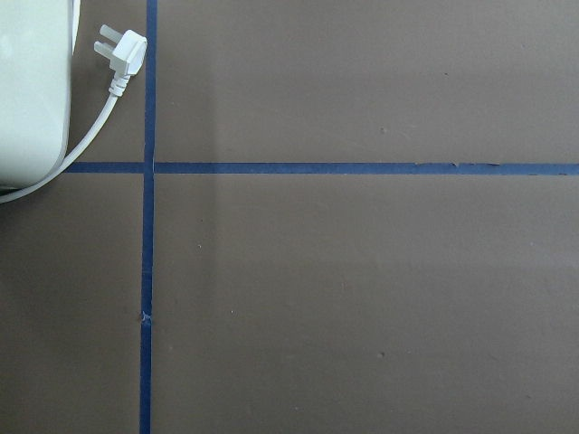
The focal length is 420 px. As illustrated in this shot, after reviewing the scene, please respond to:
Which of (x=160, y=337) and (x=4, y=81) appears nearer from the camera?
(x=4, y=81)

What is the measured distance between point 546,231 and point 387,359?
0.568 feet

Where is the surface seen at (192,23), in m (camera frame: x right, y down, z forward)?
(-0.088, -0.178, 0.380)

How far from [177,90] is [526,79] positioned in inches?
11.96

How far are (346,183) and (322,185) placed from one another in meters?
0.021

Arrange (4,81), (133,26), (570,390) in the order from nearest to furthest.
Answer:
1. (4,81)
2. (570,390)
3. (133,26)

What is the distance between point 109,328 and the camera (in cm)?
37.9

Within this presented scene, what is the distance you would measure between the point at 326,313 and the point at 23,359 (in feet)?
0.924

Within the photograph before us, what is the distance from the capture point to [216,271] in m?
0.373

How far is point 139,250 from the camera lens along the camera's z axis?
379mm

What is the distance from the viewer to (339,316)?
365 millimetres

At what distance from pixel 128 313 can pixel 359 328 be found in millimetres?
206

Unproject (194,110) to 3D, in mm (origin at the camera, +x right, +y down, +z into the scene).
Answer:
(-85, -97, 378)

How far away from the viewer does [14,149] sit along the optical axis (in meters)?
0.310

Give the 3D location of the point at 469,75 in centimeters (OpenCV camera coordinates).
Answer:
(15.5, -12.3, 36.1)

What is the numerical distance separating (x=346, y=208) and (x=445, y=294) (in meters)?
0.112

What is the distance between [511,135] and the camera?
357 mm

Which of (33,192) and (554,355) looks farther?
(33,192)

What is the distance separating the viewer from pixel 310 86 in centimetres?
37.1

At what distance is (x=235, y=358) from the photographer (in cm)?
37.0

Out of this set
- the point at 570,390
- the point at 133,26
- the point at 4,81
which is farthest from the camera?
the point at 133,26

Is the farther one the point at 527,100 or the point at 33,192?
the point at 33,192

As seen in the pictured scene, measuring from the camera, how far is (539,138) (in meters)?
0.356
